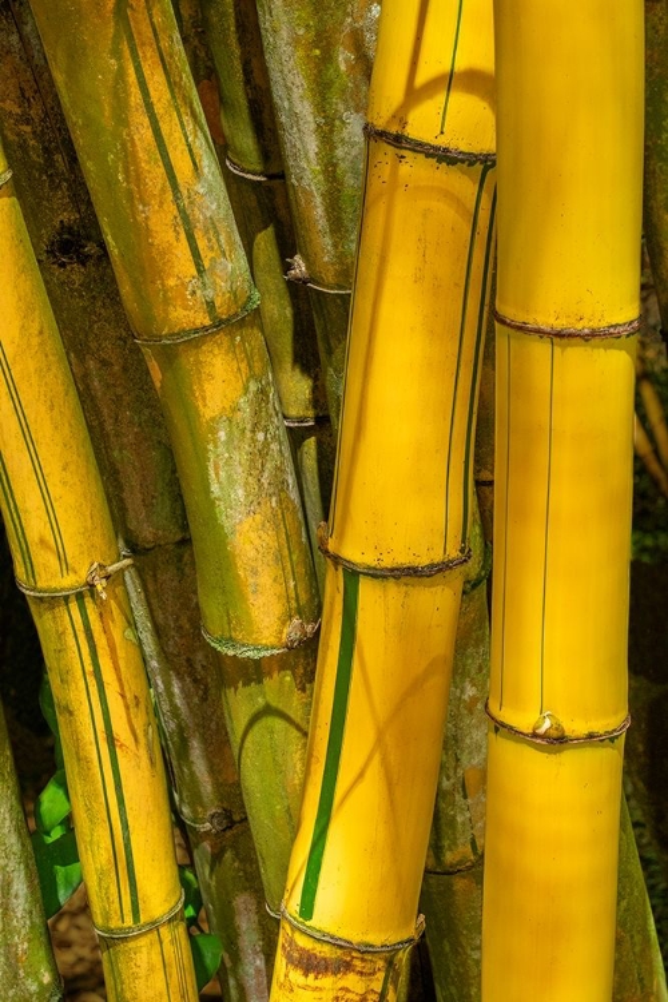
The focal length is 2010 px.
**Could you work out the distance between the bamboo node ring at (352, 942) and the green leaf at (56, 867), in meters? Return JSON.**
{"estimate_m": 0.41}

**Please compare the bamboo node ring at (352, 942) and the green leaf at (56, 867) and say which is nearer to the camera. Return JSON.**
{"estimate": "bamboo node ring"}

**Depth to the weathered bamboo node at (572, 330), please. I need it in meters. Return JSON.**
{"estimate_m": 1.11}

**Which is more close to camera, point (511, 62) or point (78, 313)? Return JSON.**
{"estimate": "point (511, 62)"}

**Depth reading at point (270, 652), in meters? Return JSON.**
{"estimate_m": 1.38}

